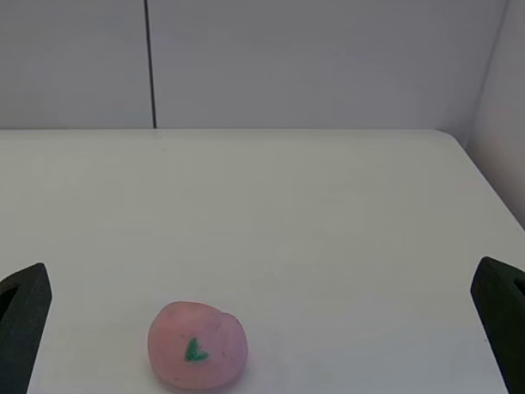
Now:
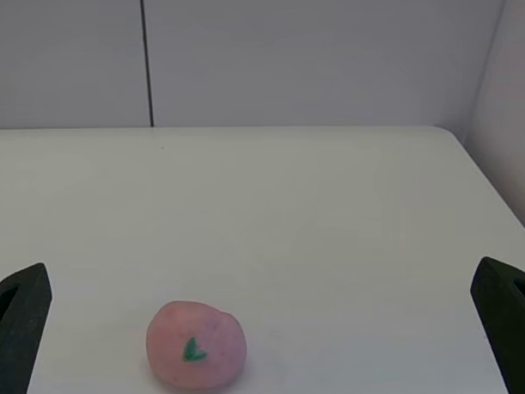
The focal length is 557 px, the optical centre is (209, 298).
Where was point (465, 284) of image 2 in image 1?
[465, 284]
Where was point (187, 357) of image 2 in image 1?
[189, 357]
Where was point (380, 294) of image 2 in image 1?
[381, 297]
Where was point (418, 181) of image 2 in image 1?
[420, 185]
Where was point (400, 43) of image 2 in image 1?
[403, 47]
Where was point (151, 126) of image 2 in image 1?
[154, 128]
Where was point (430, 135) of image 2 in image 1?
[431, 139]
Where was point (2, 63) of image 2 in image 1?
[5, 63]
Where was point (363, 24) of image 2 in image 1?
[365, 28]
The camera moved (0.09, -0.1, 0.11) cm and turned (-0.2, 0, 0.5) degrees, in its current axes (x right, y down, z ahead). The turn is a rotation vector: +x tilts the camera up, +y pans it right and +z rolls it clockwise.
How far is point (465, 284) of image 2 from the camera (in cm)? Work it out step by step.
Same point in image 1: (465, 284)
Lens distortion: small
Without the rotation = (465, 284) rotated by (0.2, 0, -0.5) degrees = (465, 280)
Disparity in y = 280 - 284 = -4 px, too small to triangulate
Depth by eye: about 41.6 cm
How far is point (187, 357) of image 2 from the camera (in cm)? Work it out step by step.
Same point in image 1: (189, 357)
Lens distortion: small
Without the rotation = (189, 357) rotated by (0.2, 0, -0.5) degrees = (190, 355)
Disparity in x = 190 - 187 = 3 px, too small to triangulate
Depth by eye: about 31.3 cm
